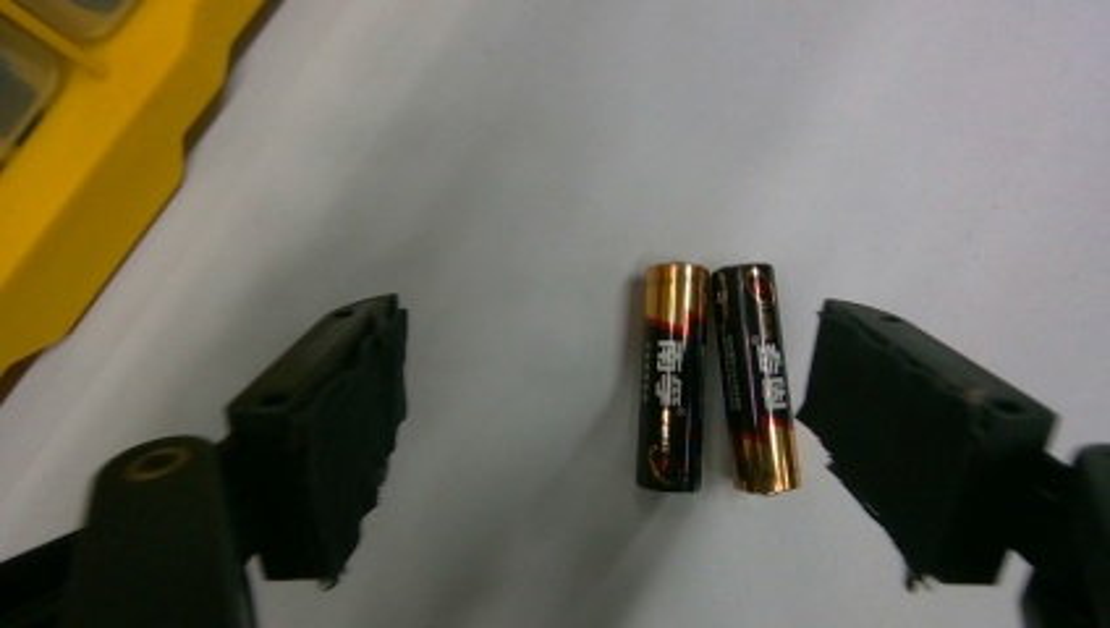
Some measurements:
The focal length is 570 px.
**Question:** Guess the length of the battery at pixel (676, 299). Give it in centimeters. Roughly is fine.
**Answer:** Maybe 5 cm.

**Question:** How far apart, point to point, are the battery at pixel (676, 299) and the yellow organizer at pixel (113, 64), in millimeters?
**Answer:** Straight line: 130 mm.

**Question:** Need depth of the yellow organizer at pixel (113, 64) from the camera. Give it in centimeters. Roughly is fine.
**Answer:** Roughly 12 cm from the viewpoint.

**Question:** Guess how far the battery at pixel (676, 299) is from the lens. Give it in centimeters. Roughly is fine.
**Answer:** It's 12 cm away.

